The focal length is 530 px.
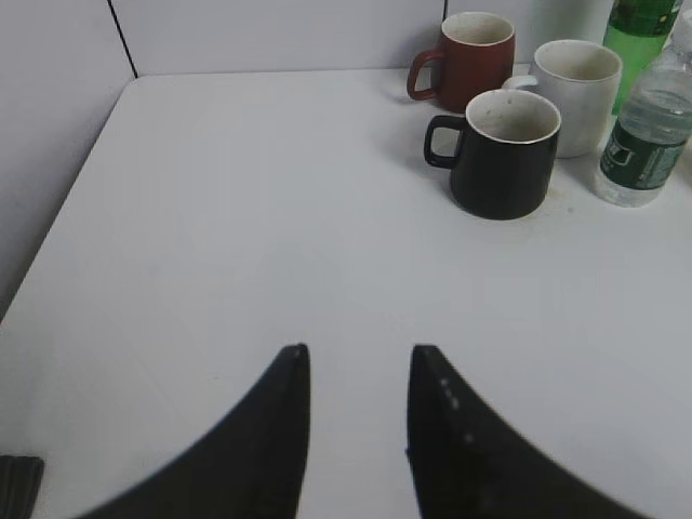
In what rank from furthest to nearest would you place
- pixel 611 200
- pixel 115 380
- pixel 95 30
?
pixel 95 30
pixel 611 200
pixel 115 380

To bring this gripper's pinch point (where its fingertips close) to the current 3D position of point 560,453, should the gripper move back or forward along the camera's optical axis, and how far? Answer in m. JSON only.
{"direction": "forward", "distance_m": 0.225}

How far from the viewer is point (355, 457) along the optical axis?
0.346m

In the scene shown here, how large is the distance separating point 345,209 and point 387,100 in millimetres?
197

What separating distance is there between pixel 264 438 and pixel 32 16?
1.892ft

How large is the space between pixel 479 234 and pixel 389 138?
16.4cm

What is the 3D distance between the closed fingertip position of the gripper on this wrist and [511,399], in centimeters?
28.5

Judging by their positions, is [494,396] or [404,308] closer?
[494,396]

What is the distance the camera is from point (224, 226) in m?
0.496

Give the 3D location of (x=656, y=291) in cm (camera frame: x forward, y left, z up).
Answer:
(43.3, -25.0, -4.0)

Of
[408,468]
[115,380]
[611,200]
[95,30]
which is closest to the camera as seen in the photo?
[408,468]

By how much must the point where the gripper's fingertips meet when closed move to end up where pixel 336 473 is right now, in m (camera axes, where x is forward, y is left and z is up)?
(0.220, 0.009, -0.112)

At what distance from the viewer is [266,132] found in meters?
0.600

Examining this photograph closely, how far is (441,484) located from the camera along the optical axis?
87mm

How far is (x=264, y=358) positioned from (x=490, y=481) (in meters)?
0.343

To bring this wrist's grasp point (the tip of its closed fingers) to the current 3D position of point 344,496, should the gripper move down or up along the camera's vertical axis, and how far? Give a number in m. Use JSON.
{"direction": "down", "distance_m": 0.122}

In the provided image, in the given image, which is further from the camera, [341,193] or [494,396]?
[341,193]

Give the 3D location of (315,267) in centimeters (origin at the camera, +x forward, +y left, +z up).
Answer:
(45.8, 2.7, -2.3)

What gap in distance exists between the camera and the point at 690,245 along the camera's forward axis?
46.6 cm

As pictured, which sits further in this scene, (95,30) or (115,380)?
(95,30)

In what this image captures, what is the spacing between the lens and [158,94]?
661 mm

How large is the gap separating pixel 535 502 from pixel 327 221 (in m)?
0.438

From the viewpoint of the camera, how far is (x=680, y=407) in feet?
1.195

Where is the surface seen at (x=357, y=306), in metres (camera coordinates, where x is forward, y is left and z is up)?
(0.429, -0.009, -0.053)

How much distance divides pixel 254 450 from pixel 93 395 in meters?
0.355

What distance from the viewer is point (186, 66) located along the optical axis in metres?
0.689

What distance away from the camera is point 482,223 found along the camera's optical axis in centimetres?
49.1
